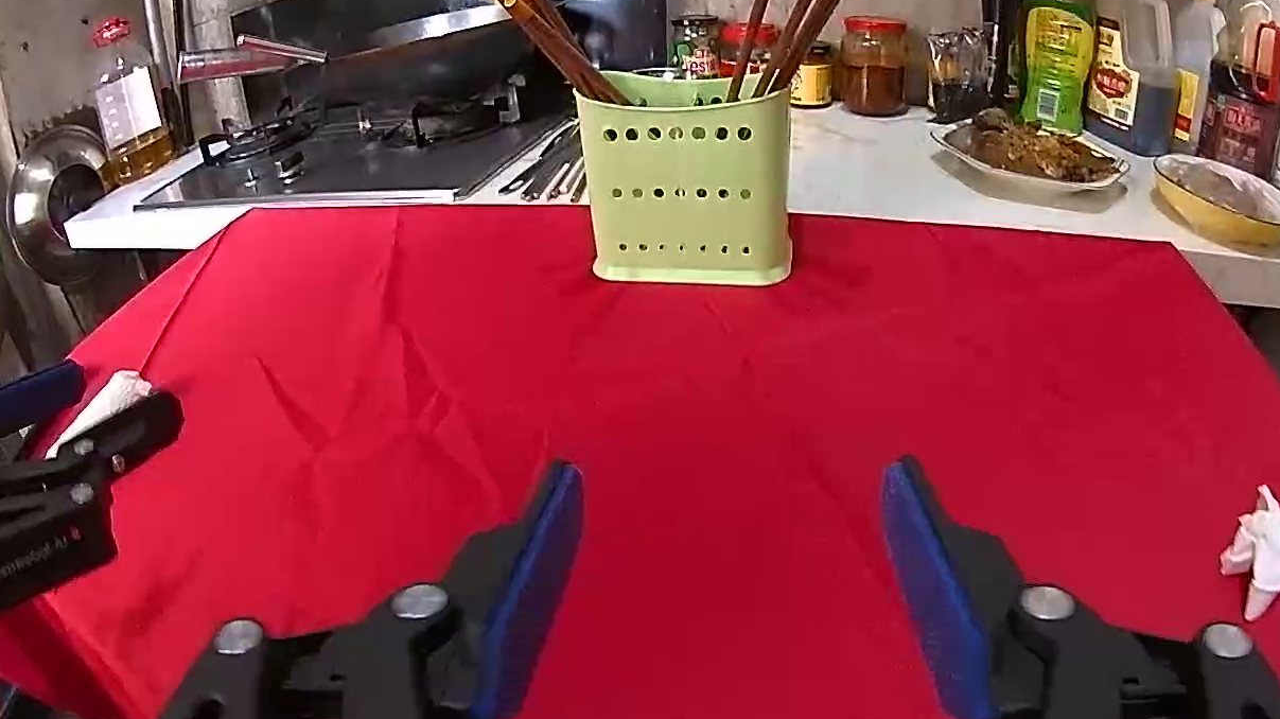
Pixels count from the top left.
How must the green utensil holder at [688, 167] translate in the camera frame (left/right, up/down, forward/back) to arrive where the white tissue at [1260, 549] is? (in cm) 26.3cm right, 19.9cm down and 21.0cm back
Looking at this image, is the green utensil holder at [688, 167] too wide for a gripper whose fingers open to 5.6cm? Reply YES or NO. YES
